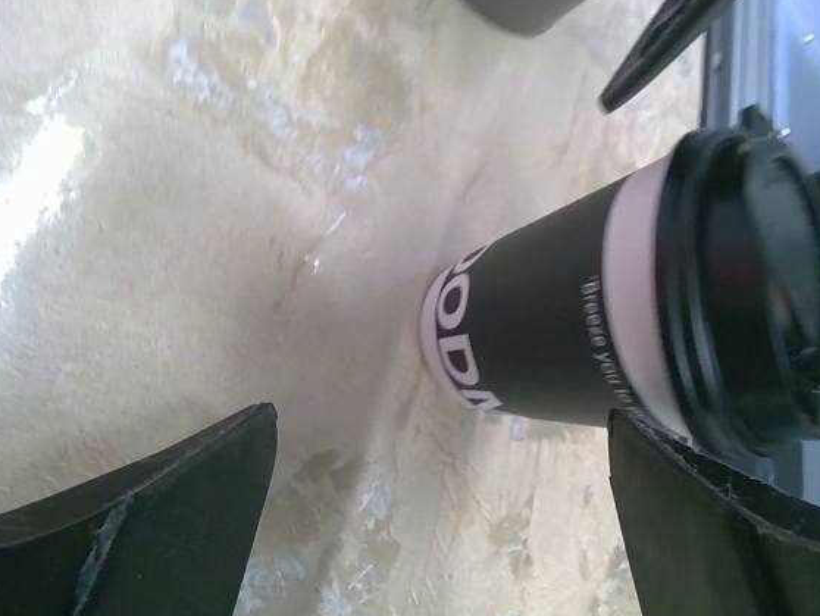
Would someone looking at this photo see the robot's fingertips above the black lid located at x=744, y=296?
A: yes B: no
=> B
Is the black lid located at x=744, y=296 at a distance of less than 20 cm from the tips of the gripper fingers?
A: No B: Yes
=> B
